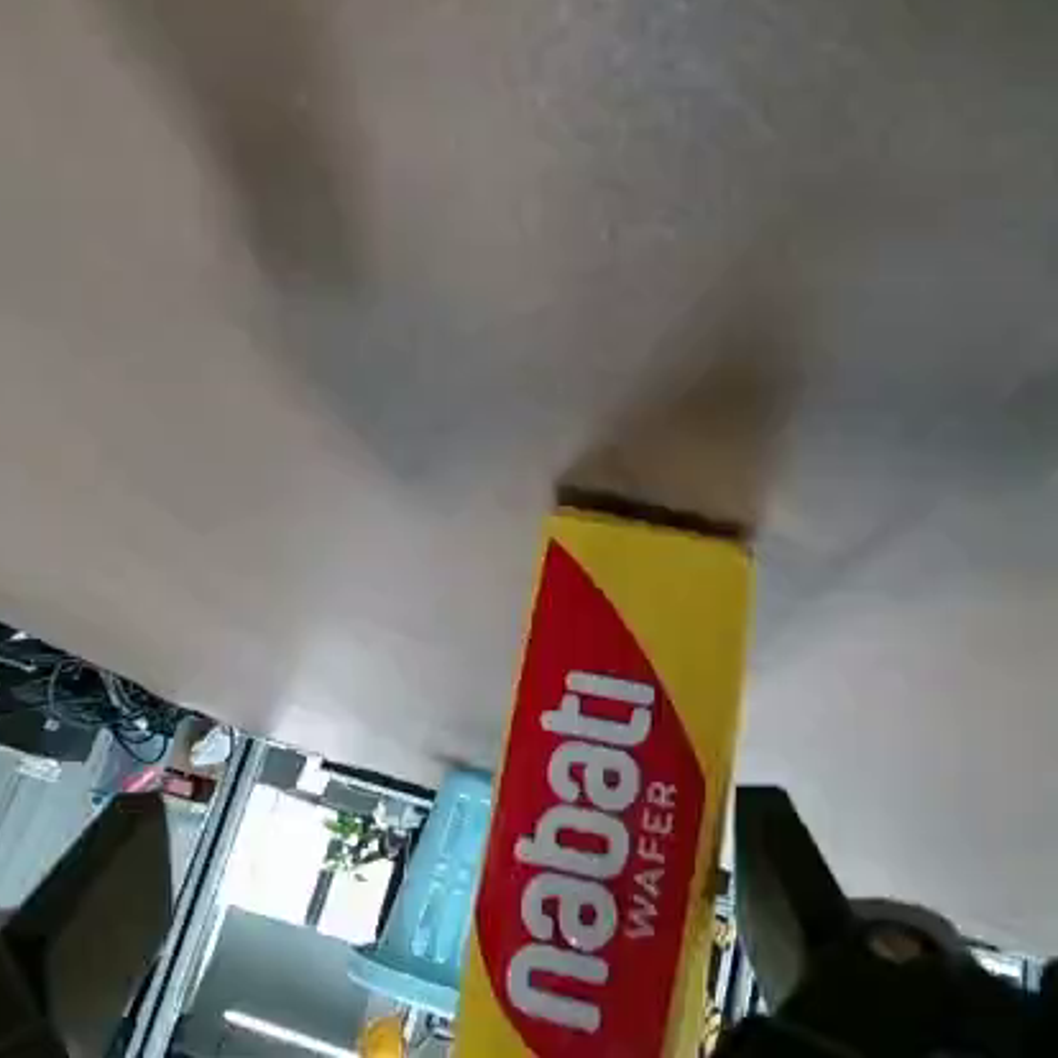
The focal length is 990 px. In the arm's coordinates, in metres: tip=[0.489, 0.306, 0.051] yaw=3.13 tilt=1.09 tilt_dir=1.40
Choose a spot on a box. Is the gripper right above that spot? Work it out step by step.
Box: at (614, 857)
Where the gripper would land: (547, 500)
Offset right in the image ≈ 0.024 m
Offset up in the image ≈ 0.012 m, after correcting for the viewing angle (in raw pixels, the point is below the landing spot)
Image right, in the arm's axes = (cos(yaw), sin(yaw)) = (cos(3.13), sin(3.13)) = (-1.000, 0.012)
Image up, in the arm's axes = (-sin(yaw), cos(yaw)) = (-0.012, -1.000)
Move = offset right × image right + offset up × image up = 0.024 × (-1.000, 0.012) + 0.012 × (-0.012, -1.000) = (-0.024, -0.012) m
Target = tip + move = (0.489, 0.306) + (-0.024, -0.012) = (0.465, 0.294) m
Length of the move = √((-0.024)² + (-0.012)²) = 0.027 m
Lined up (within 0.02 m)? 0.027 ≥ 0.02, so no
